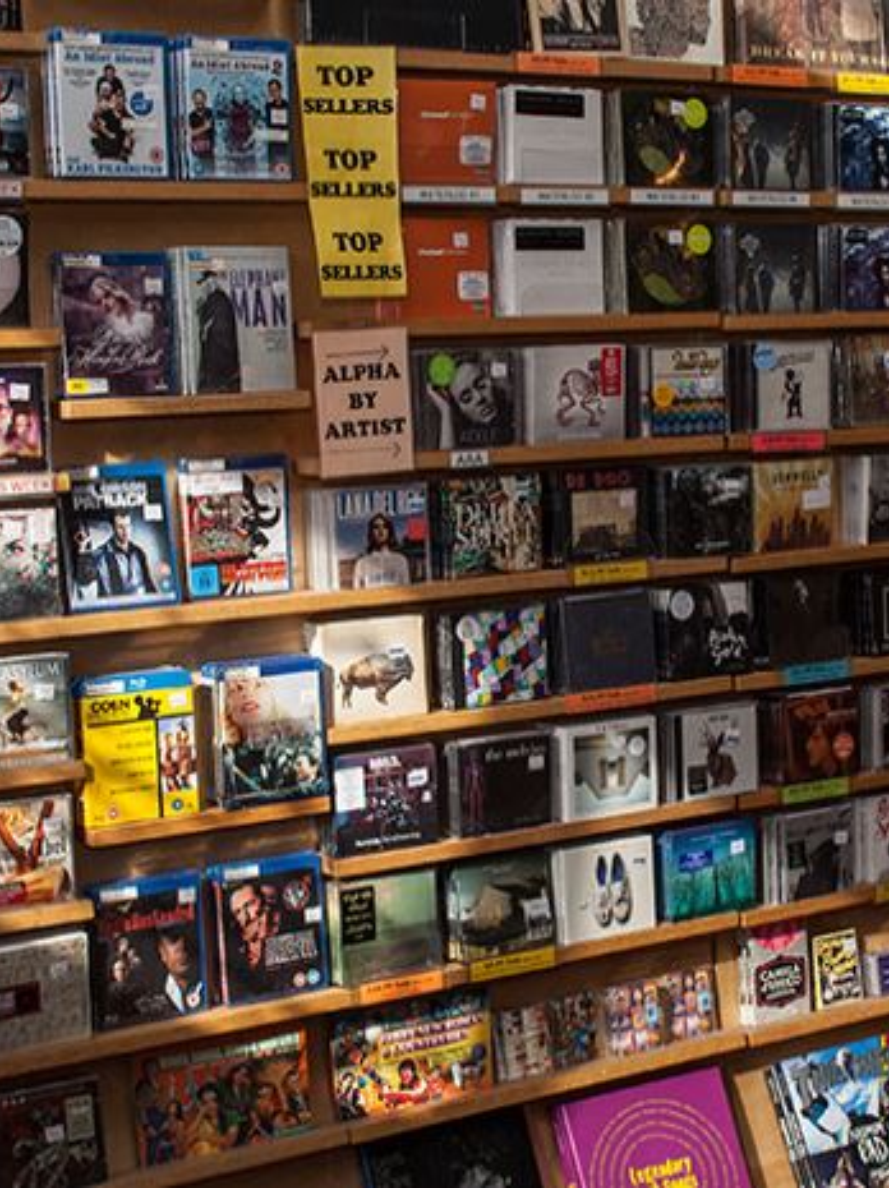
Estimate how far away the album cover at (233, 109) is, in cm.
368.8
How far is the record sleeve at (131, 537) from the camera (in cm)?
365.8
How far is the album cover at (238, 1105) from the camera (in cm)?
383.2
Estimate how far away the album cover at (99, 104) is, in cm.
355.3
